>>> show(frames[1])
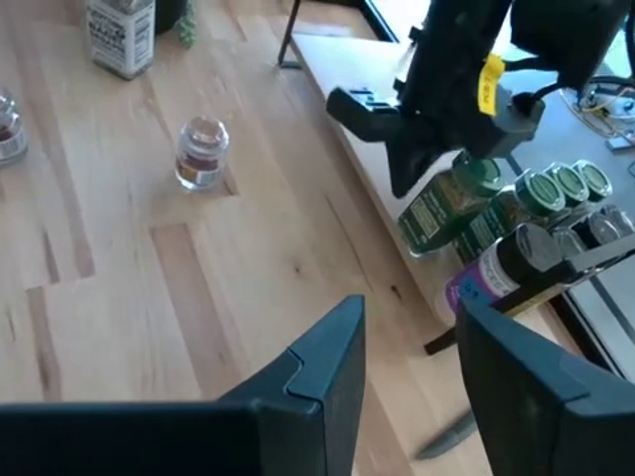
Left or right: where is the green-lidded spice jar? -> right
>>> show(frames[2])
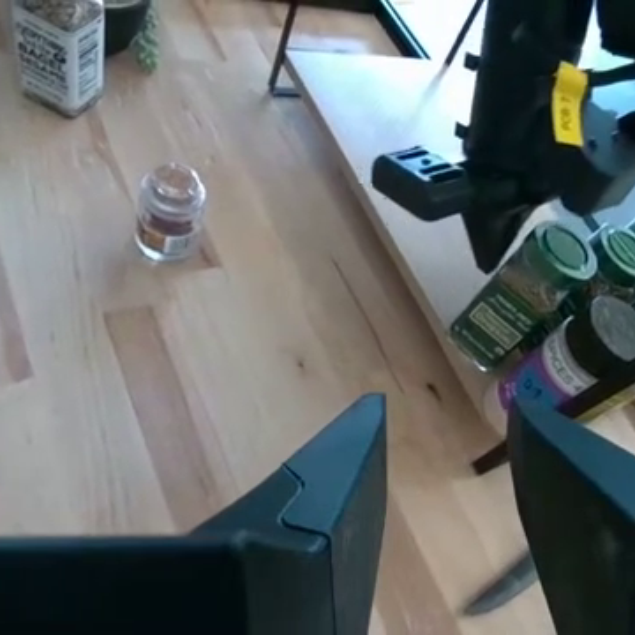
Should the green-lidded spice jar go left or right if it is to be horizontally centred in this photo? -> left
